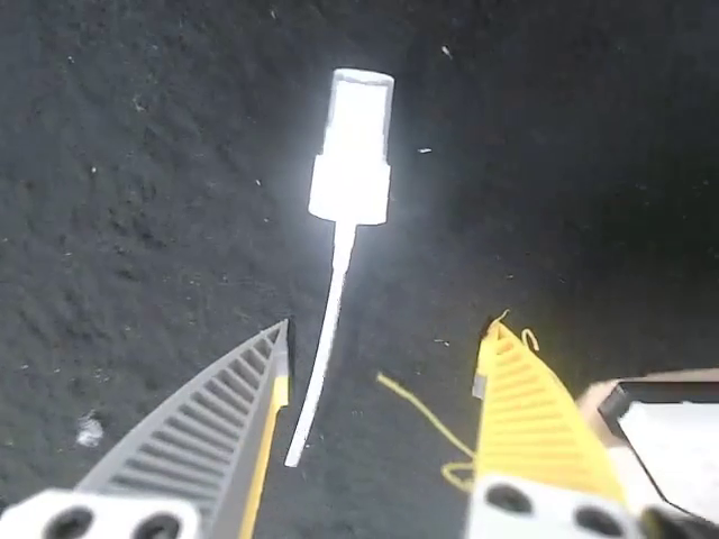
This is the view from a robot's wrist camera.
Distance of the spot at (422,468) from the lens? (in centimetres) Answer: Somewhere near 20.0 centimetres.
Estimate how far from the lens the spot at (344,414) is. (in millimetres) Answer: 198 millimetres from the camera.
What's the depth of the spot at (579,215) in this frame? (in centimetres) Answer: The depth is 16.2 centimetres.
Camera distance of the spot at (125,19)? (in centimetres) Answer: I'd estimate 16.4 centimetres.
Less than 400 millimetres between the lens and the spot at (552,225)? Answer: yes
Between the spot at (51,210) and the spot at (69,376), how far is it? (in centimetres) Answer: Around 6.9 centimetres, point to point.
